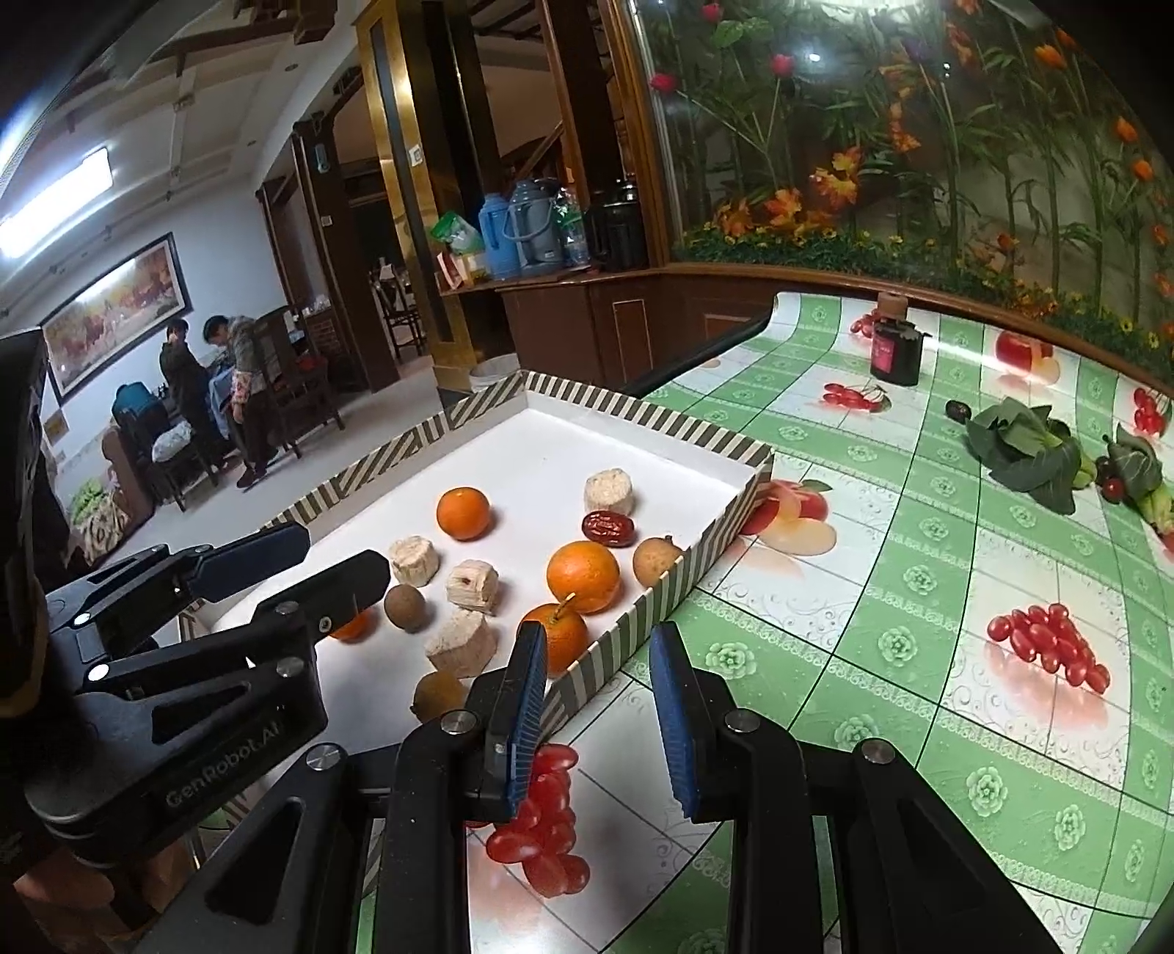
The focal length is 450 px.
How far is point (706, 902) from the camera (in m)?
0.107
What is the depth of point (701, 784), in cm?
6.6
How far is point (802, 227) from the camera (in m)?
0.939
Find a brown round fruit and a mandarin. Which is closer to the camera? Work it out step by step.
Brown round fruit: pixel (654, 555), depth ≈ 20.8 cm
Mandarin: pixel (462, 508), depth ≈ 25.4 cm
Comparison: 20.8 < 25.4
Answer: brown round fruit
